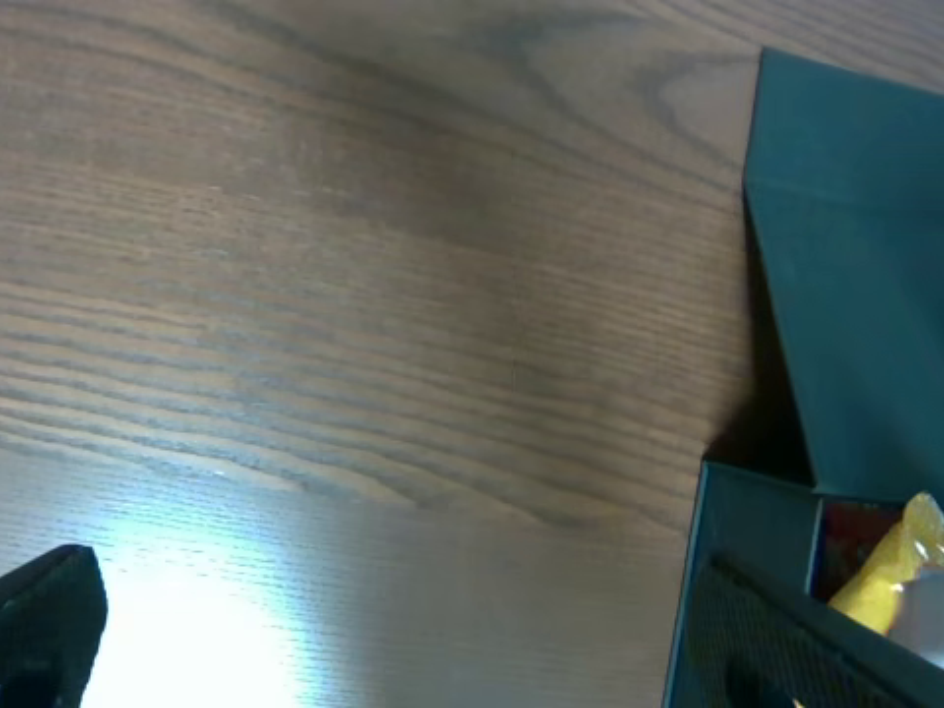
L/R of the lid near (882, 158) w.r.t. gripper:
right
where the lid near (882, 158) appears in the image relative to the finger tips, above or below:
above
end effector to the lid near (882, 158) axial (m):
0.33
